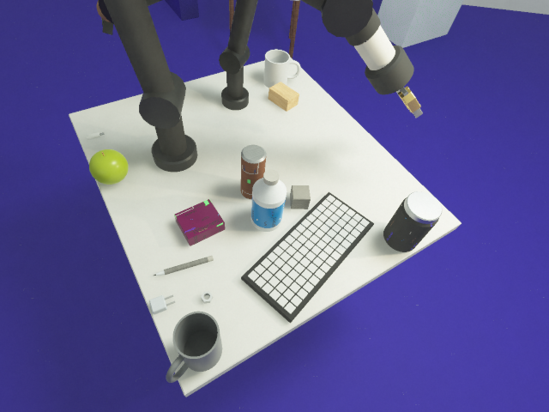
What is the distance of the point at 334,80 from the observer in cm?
226.7

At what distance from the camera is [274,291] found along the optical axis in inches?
26.18

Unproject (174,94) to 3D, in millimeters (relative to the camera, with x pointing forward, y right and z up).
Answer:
(692, -202, 224)

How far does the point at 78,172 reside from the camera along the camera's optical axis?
5.448 feet

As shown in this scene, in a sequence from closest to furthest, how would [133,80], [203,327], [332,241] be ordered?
[203,327], [332,241], [133,80]

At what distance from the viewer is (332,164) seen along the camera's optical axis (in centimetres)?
89.4

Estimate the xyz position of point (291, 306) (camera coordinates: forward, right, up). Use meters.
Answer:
(0.650, 0.032, -0.191)

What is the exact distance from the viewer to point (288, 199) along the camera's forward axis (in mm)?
817

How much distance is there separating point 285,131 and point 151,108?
382 mm

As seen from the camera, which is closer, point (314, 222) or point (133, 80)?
point (314, 222)

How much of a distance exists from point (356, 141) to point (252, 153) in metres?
0.37

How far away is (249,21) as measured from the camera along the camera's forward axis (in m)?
0.79

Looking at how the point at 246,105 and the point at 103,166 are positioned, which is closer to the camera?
the point at 103,166

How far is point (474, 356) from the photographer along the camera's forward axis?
4.311 ft

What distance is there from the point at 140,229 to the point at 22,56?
2140 mm

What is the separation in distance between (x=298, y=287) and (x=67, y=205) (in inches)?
52.14

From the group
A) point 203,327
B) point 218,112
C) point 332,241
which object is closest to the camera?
point 203,327

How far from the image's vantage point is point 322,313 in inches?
53.58

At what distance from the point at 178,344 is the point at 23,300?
1.09m

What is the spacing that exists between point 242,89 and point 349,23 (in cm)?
44.4

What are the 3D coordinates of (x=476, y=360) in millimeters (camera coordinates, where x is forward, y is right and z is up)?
(1305, 770, -590)

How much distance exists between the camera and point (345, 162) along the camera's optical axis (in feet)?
2.96
